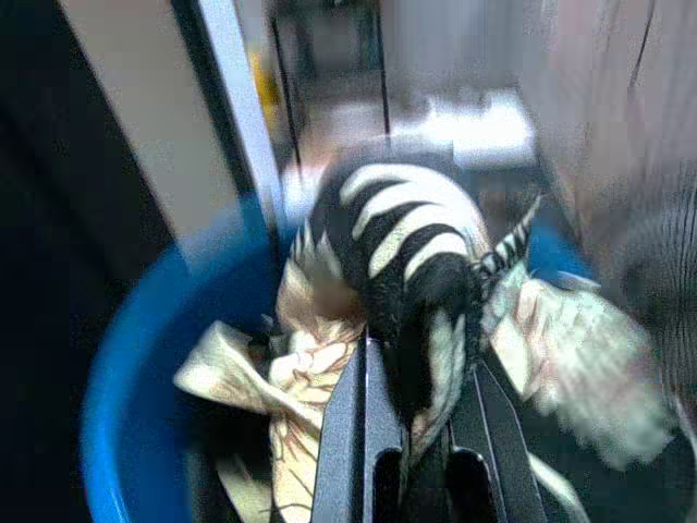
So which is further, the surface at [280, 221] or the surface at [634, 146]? The surface at [634, 146]
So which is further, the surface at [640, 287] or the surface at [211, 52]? The surface at [211, 52]
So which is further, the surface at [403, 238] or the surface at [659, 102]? The surface at [659, 102]
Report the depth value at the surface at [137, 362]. 27.6 centimeters
